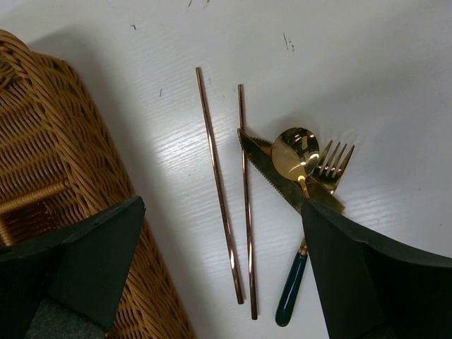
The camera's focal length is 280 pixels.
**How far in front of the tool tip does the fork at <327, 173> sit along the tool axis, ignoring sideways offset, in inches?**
3 inches

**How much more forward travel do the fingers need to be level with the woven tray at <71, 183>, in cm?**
4 centimeters

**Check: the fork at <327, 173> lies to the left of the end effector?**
No

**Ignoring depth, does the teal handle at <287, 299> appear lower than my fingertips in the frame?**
Yes

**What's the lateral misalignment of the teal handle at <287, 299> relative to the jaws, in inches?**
2 inches to the right

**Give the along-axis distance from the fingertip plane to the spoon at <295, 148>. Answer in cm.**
6 centimeters

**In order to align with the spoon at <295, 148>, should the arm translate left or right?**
Right

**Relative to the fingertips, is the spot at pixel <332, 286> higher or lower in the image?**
Lower

